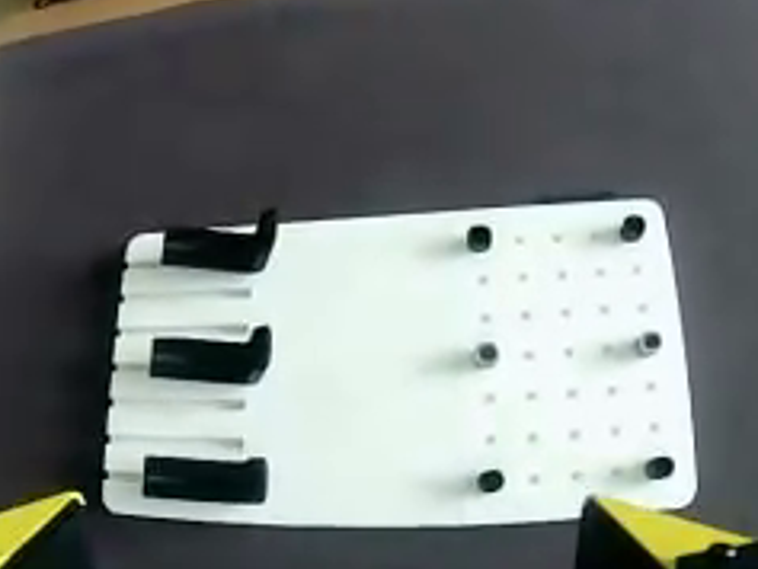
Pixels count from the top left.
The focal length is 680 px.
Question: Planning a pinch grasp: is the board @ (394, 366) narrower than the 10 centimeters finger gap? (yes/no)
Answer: No.

